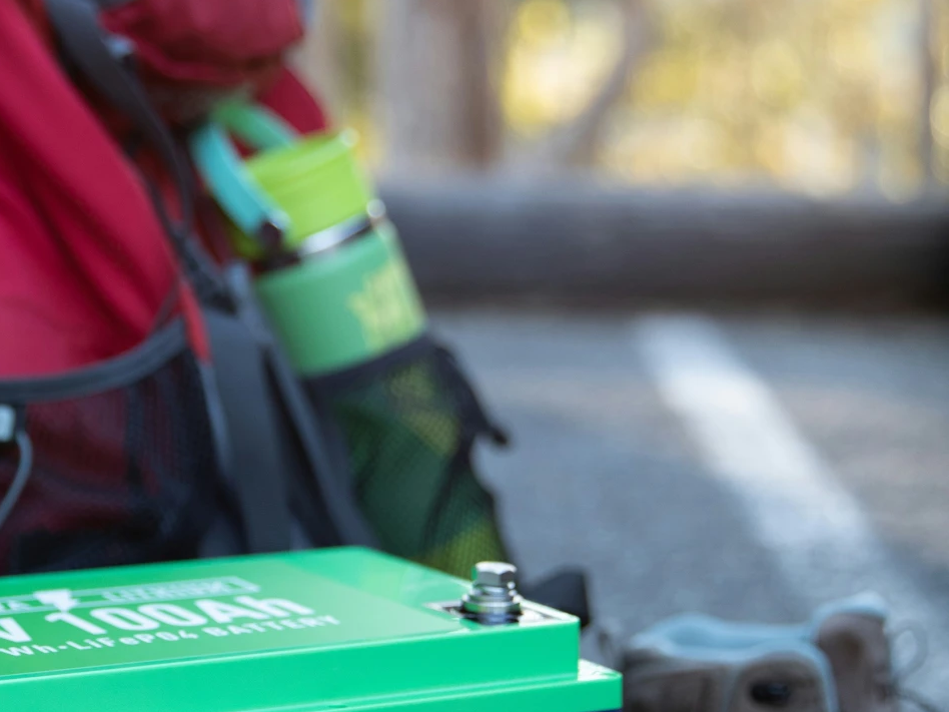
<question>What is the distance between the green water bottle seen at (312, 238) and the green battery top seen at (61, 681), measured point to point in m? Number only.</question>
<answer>0.48</answer>
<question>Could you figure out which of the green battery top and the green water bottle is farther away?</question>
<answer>green water bottle</answer>
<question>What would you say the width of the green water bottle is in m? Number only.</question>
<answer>0.07</answer>
